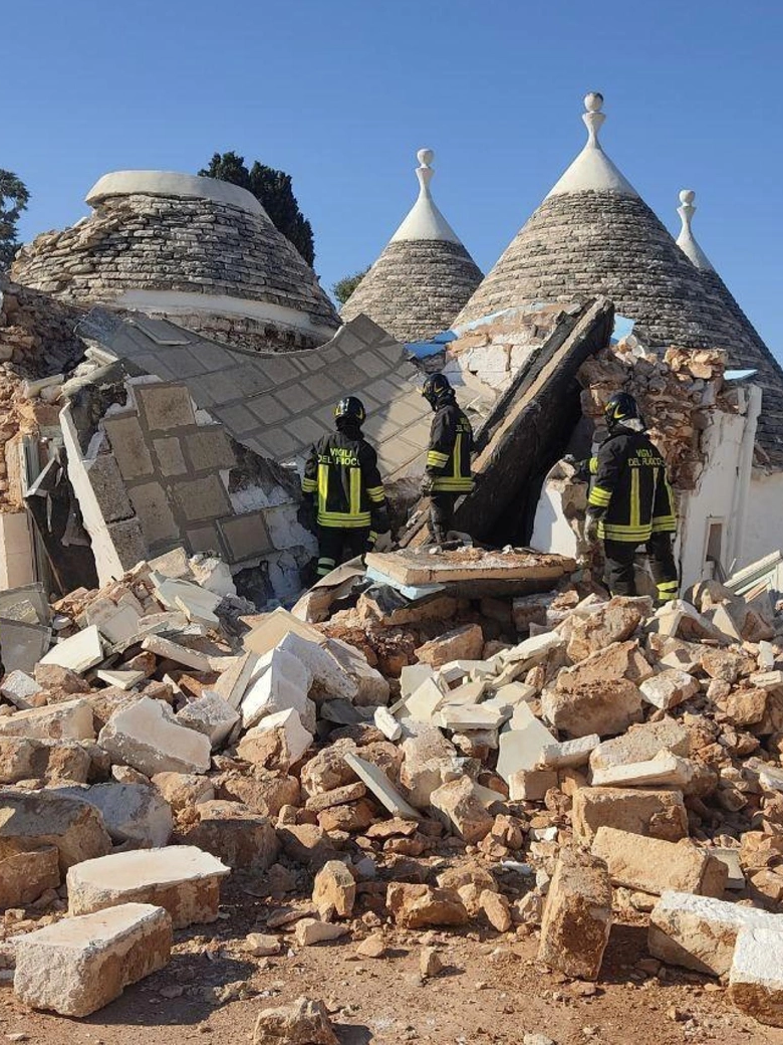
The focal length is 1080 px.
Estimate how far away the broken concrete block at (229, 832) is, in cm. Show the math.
Endpoints: (181, 814), (275, 861)
Physical size ~ 39.7 cm
Apparent size = sqrt((275 - 181)**2 + (861 - 814)**2) = 105 px
Depth = focal length * physical size / apparent size = 1080 * 39.7 / 105 = 408.3 cm
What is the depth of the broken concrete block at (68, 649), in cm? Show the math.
Endpoints: (39, 663), (100, 634)
Physical size ~ 38.5 cm
Apparent size = sqrt((100 - 39)**2 + (663 - 634)**2) = 68 px
Depth = focal length * physical size / apparent size = 1080 * 38.5 / 68 = 611.5 cm
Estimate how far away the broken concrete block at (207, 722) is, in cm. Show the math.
Endpoints: (189, 701), (231, 733)
Physical size ~ 25.3 cm
Apparent size = sqrt((231 - 189)**2 + (733 - 701)**2) = 53 px
Depth = focal length * physical size / apparent size = 1080 * 25.3 / 53 = 515.5 cm
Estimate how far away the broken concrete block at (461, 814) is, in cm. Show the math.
Endpoints: (439, 786), (487, 835)
Physical size ~ 28.2 cm
Apparent size = sqrt((487 - 439)**2 + (835 - 786)**2) = 69 px
Depth = focal length * physical size / apparent size = 1080 * 28.2 / 69 = 441.4 cm
